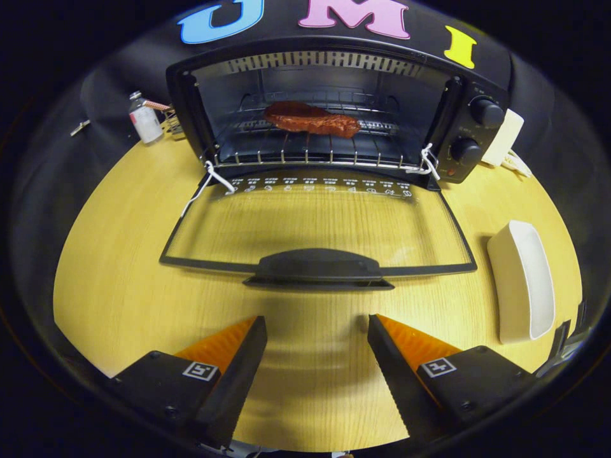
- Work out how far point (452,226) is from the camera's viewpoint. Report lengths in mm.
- It's about 176 mm away.
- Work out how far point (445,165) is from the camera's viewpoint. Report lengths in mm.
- It's about 179 mm away.
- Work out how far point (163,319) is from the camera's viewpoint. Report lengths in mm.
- It's about 147 mm away.
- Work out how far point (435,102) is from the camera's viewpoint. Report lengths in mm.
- It's about 134 mm away.
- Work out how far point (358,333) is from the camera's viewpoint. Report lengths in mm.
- It's about 136 mm away.
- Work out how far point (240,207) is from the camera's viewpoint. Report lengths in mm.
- It's about 214 mm away.
